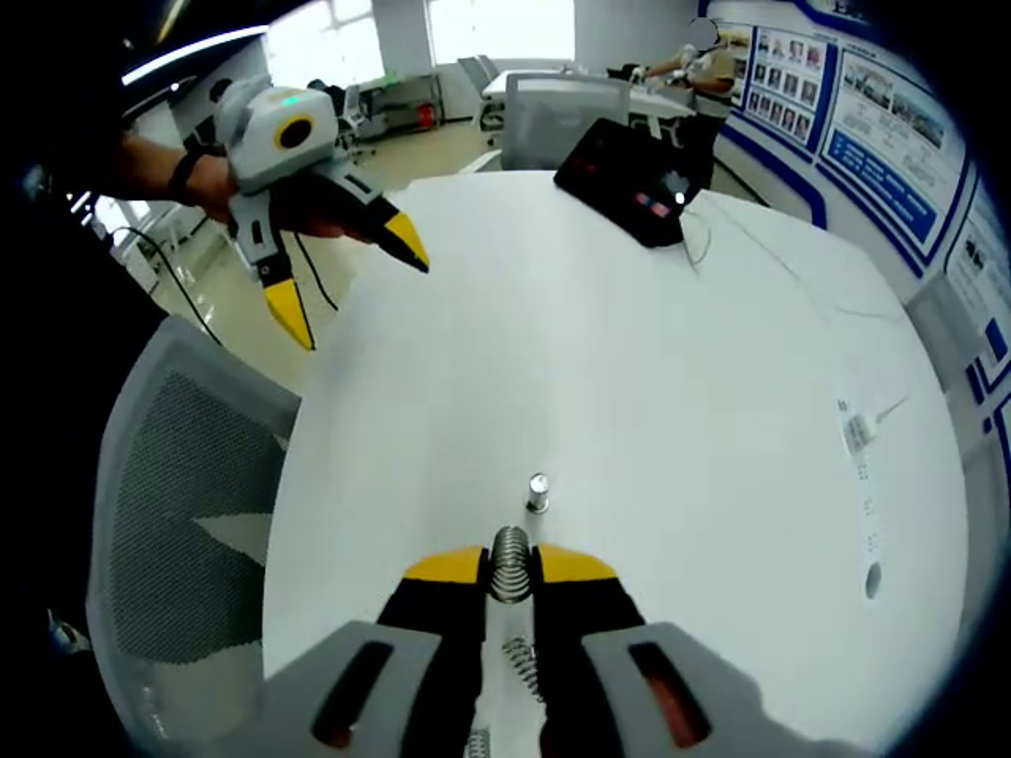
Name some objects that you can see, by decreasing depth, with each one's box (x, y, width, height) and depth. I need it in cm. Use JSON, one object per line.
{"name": "black electronic device", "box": [554, 118, 144, 130], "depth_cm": 36.4}
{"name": "small metal cylinder", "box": [526, 472, 24, 43], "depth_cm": 17.5}

